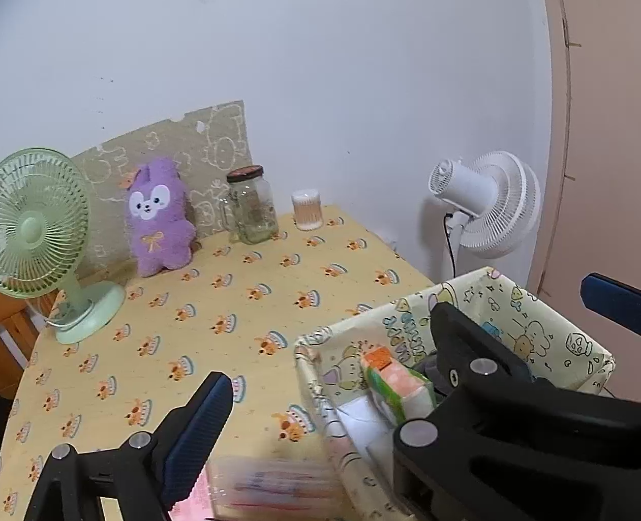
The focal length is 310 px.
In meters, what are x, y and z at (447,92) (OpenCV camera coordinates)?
(0.338, -0.475, 0.727)

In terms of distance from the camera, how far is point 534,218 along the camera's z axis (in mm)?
595

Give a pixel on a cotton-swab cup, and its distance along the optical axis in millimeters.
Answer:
(308,210), 613 millimeters

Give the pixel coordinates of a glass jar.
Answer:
(250, 210)

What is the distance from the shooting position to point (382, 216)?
2.726 ft

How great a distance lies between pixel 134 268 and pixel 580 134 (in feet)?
4.496

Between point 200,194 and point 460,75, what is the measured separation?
75.9 centimetres

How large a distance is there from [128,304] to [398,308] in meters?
0.479

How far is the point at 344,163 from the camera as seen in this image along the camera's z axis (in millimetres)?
730

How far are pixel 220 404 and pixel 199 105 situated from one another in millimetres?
635

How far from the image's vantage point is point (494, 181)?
26.67 inches

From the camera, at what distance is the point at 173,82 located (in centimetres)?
51.7

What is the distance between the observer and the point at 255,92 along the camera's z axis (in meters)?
0.590

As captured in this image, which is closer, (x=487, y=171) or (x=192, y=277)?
(x=192, y=277)

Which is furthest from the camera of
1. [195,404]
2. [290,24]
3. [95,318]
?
[290,24]

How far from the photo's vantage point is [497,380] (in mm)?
58

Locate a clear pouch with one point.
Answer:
(275, 489)

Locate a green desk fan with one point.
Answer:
(36, 240)

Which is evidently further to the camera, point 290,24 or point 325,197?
point 325,197

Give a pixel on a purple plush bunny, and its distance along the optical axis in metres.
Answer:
(158, 220), 0.530 metres

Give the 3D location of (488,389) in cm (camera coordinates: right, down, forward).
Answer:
(3.6, 2.7, 5.6)

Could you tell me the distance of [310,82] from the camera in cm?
61.7
